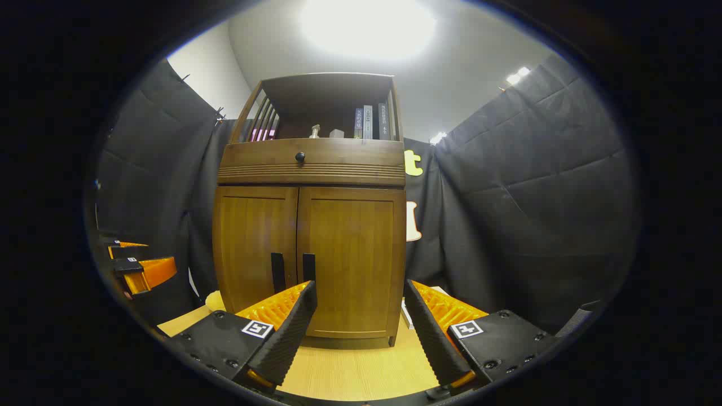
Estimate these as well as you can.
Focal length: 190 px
Q1. The cabinet seen at x=310, y=163 nearer to the lens than the spot at x=421, y=275?
Options: No | Yes
A1. Yes

Q2. The spot at x=415, y=187 nearer to the lens than the spot at x=320, y=314?
Options: No | Yes
A2. No

Q3. The spot at x=363, y=129 nearer to the lens than the spot at x=248, y=152?
Options: No | Yes
A3. No

